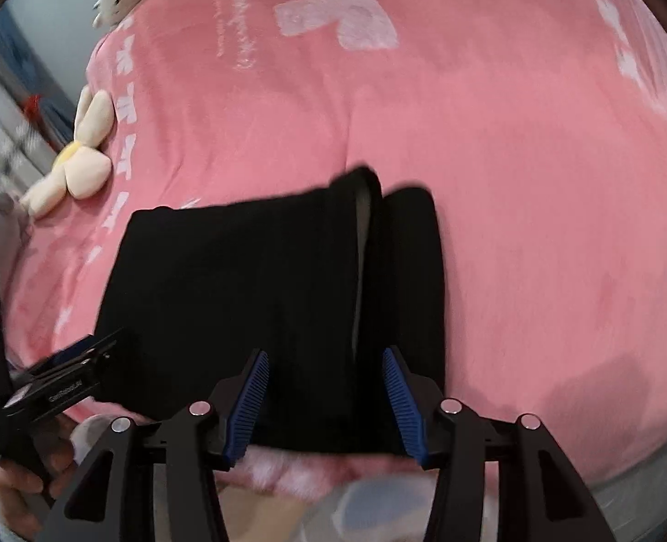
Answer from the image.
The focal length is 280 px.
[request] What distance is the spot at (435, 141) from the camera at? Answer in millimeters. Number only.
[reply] 248
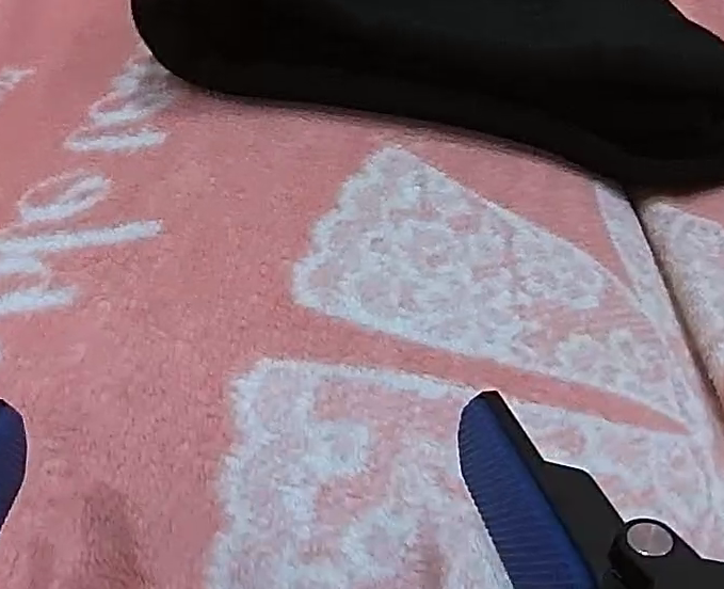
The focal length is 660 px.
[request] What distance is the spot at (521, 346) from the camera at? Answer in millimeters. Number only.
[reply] 196
